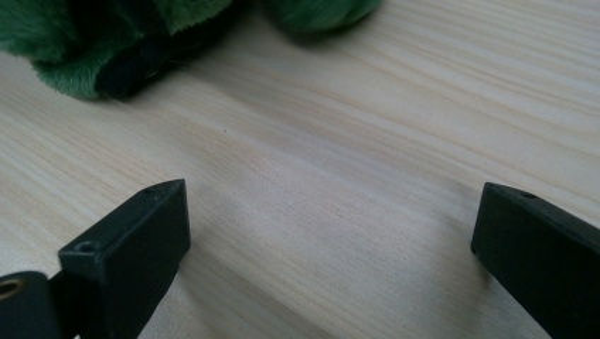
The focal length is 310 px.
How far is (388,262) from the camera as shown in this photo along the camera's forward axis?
0.316ft

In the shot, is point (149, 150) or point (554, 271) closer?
point (554, 271)

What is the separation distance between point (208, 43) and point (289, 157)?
72 millimetres

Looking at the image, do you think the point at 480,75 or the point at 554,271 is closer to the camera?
the point at 554,271

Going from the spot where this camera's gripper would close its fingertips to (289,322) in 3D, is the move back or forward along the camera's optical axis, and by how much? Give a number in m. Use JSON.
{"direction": "back", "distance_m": 0.024}

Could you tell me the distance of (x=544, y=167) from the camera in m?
0.11

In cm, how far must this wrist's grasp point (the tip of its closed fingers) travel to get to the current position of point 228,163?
3.6

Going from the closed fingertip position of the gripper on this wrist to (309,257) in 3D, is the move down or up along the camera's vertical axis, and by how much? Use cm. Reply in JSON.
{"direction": "down", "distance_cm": 2.1}

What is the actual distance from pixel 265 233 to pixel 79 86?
91 millimetres

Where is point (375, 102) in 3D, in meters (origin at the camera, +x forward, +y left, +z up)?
(0.126, -0.031, 0.027)

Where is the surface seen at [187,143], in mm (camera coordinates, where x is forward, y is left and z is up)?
(117, 43, 10)

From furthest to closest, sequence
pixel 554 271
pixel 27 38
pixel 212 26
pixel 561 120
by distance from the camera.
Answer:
pixel 212 26, pixel 561 120, pixel 27 38, pixel 554 271

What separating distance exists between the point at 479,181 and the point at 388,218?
37 mm

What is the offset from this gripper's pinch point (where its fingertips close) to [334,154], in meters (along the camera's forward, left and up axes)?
(0.002, -0.004, 0.012)

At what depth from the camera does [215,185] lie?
10.9 cm

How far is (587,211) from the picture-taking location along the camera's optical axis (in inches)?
4.09

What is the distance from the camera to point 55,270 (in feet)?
0.30

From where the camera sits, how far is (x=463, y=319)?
89 mm

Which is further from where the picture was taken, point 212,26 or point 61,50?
point 212,26

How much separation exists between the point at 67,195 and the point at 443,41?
0.17m

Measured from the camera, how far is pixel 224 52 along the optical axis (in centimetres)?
13.9

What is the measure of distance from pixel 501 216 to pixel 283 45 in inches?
4.37

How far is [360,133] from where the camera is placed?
0.390 feet

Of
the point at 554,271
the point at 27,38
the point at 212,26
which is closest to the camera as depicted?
the point at 554,271

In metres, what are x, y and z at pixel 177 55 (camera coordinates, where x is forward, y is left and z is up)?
(0.138, 0.055, 0.051)

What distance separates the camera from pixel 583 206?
0.10 m

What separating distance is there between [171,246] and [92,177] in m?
0.06
